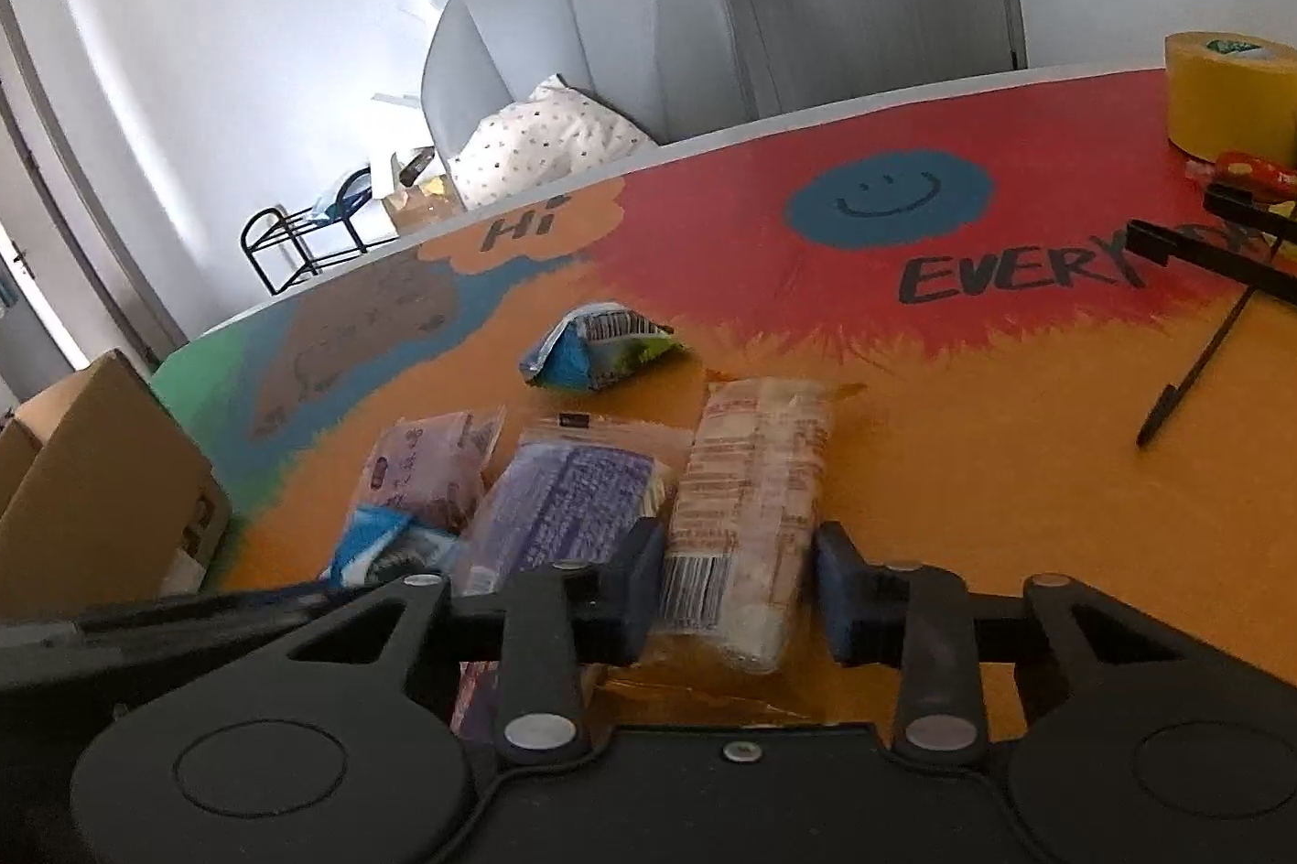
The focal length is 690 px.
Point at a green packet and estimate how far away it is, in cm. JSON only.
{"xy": [598, 343], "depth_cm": 22.7}
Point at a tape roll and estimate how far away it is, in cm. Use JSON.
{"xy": [1238, 91], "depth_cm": 22.2}
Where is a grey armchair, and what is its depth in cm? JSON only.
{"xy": [619, 9], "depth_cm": 84.3}
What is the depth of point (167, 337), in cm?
210.3
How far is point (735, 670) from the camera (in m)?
0.119
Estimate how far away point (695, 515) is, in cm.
14.2
